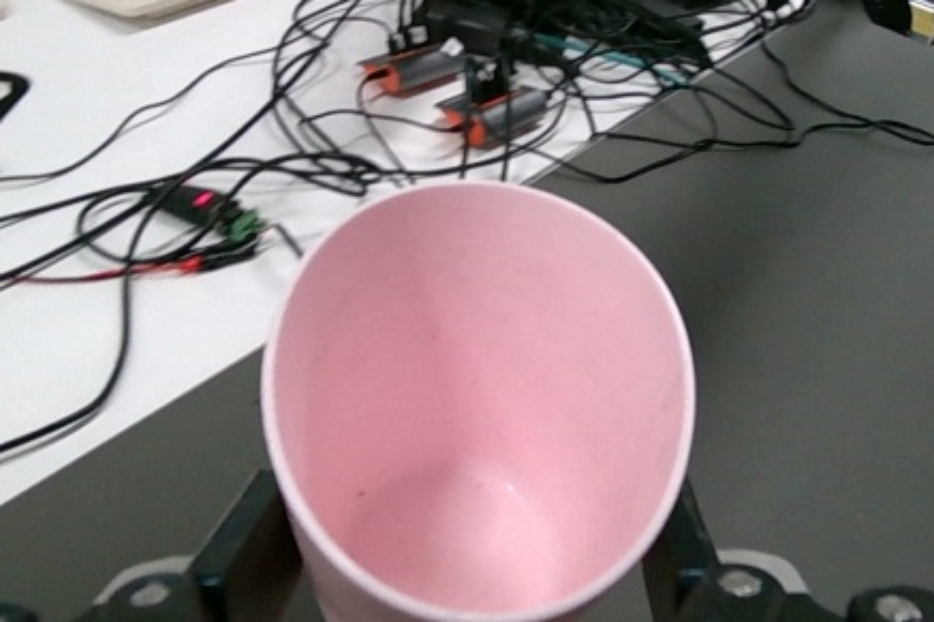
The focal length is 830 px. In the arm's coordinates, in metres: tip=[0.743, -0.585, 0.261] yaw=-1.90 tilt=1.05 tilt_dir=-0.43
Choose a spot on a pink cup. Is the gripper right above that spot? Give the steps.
Pink cup: pixel (477, 377)
Where the gripper would land: (462, 592)
Gap right in the image ~ -0.002 m
Gap up in the image ~ 0.028 m
Image right, in the arm's axes = (cos(yaw), sin(yaw)) = (cos(-1.90), sin(-1.90)) = (-0.323, -0.946)
Image up, in the arm's axes = (-sin(yaw), cos(yaw)) = (0.946, -0.323)
Move = gap right * image right + gap up * image up = -0.002 * (-0.323, -0.946) + 0.028 * (0.946, -0.323) = (0.027, -0.007) m
Target = tip + move = (0.743, -0.585) + (0.027, -0.007) = (0.770, -0.592) m
Length of the move = sqrt(0.027**2 + (-0.007)**2) = 0.028 m
Lined up (within 0.02 m)? 0.028 >= 0.02, so no
